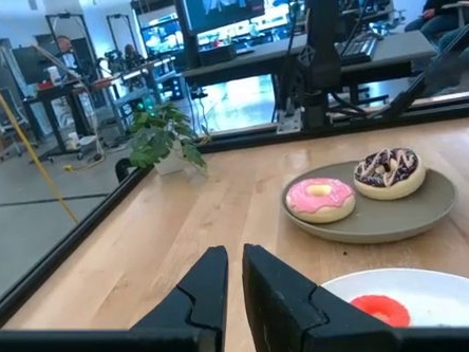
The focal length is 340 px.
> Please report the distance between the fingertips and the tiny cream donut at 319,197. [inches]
13.6
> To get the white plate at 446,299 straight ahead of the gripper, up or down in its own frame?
down
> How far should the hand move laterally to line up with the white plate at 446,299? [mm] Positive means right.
+190
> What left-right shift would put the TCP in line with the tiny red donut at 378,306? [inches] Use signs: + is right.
+5.2
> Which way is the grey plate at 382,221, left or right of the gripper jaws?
right
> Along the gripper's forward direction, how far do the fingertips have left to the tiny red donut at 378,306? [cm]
12.8
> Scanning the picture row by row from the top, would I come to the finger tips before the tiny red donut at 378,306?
yes
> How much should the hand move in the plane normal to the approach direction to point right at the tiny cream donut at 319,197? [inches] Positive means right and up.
[+5.4, -3.7]
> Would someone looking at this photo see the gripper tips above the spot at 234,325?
yes
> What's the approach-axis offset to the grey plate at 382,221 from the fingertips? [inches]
10.6
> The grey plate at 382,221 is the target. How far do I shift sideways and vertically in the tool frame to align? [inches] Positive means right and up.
[+8.0, -4.4]
